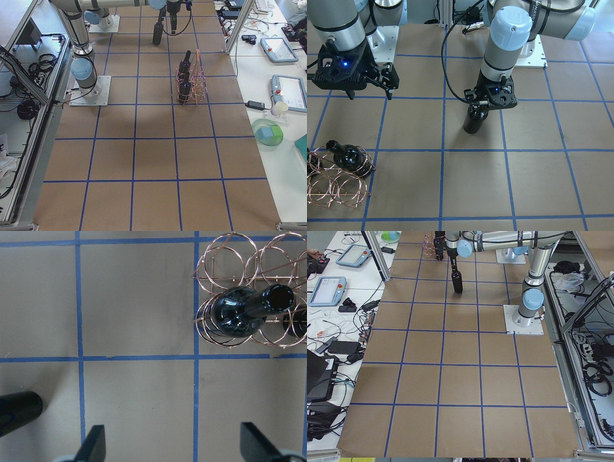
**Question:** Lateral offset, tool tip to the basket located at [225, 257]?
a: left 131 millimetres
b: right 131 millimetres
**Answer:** b

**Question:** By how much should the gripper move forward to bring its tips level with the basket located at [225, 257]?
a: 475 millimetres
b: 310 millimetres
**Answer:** b

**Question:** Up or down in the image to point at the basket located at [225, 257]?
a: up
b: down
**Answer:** a

